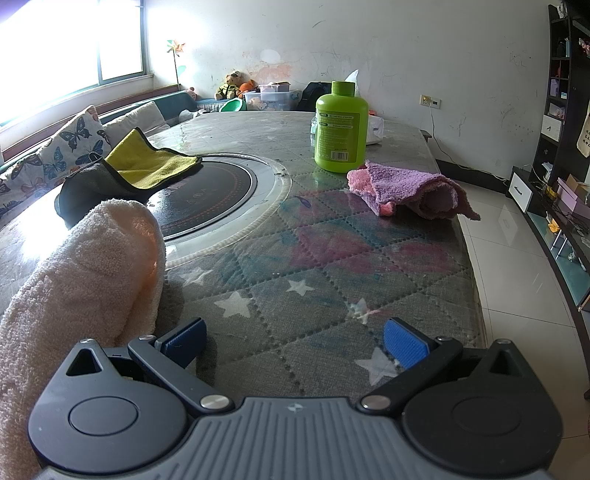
The camera is separated from the green bottle at (341, 127) by 30.5 centimetres.
Of the round black hob at (210, 196) and the yellow-grey cloth at (136, 168), the more remote from the camera is the yellow-grey cloth.
Seen from the camera, the pink-purple cloth at (409, 188) lies at a depth of 23.3 centimetres.
In the real scene, the green bottle at (341, 127) and the round black hob at (210, 196) are separated by 17.7 centimetres, point to point.
The spot at (164, 321) is at a depth of 15.8 centimetres.
From the camera's viewpoint, the farther of the spot at (326, 229) and the cream towel at (85, 270) is the spot at (326, 229).
The camera depth at the spot at (340, 111) is 29.4 centimetres.
